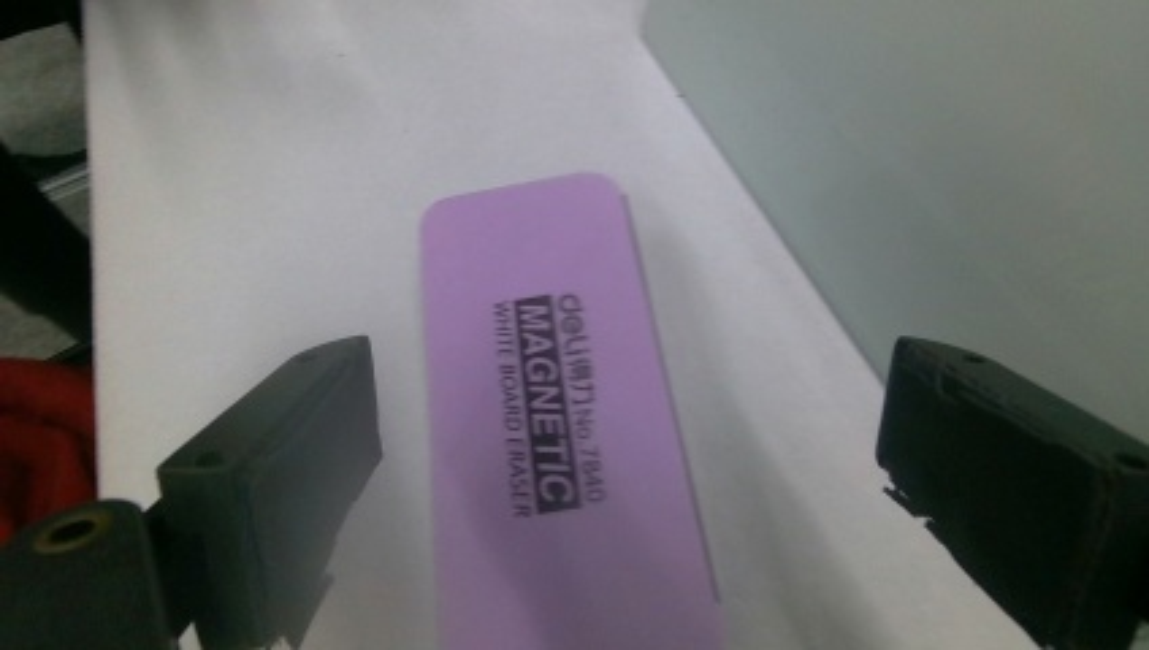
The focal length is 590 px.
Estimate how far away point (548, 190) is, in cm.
14.3
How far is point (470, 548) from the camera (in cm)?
10.9
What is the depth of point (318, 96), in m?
0.206
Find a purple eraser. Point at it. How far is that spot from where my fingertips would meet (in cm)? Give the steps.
Where the fingertips would meet: pixel (620, 358), depth ~ 11.2 cm
Purple eraser: pixel (573, 564), depth ~ 10.6 cm
Ahead = object depth - fingertip depth = 10.6 - 11.2 = -0.6 cm
Right of the fingertips ~ -0.9 cm
Down from the fingertips ~ 3.7 cm
Straight-line distance = sqrt(ahead**2 + right**2 + down**2) = sqrt((-0.6)**2 + (-0.9)**2 + 3.7**2) = 3.9 cm
